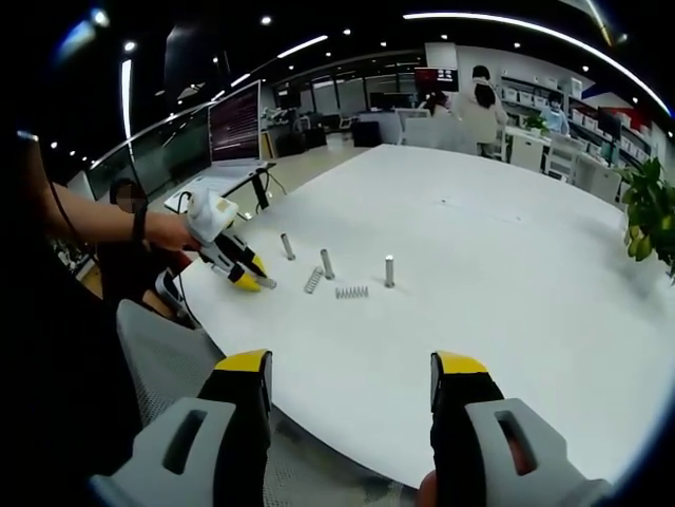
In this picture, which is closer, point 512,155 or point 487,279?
point 487,279

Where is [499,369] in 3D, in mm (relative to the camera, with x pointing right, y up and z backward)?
(199, -144, -214)

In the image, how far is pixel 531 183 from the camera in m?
0.62

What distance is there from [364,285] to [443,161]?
30.49 inches

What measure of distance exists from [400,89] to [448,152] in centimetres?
492.4

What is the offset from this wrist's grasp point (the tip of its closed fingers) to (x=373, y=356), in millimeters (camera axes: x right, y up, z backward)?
(32, -65, -144)

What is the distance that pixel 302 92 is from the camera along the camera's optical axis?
15.493 ft

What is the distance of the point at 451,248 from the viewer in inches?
15.97

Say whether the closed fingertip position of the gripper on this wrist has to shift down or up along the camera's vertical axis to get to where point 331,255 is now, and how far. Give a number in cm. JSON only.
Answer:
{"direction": "up", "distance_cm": 6.9}

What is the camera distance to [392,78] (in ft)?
13.43

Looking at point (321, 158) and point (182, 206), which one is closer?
point (182, 206)

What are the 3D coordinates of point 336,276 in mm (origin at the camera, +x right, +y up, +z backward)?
(-16, -31, -394)

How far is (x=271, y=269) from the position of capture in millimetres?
432

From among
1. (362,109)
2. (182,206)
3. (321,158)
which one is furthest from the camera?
(362,109)

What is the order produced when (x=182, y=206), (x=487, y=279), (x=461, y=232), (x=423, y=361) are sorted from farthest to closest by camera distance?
(x=182, y=206)
(x=461, y=232)
(x=487, y=279)
(x=423, y=361)

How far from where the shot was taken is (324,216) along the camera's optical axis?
571 millimetres

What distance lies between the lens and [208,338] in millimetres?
324

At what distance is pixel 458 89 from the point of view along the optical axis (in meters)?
2.17

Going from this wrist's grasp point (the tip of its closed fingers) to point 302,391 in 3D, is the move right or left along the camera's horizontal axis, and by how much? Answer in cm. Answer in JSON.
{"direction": "left", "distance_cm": 5.9}

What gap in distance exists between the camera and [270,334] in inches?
12.41

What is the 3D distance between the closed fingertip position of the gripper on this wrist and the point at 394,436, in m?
0.15

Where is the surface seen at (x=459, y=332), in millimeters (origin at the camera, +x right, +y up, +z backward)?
(158, -103, -272)

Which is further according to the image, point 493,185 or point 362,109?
point 362,109

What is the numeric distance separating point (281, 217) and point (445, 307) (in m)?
0.49

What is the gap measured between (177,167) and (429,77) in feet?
18.99

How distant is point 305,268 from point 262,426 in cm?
36.4

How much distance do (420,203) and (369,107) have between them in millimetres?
5379
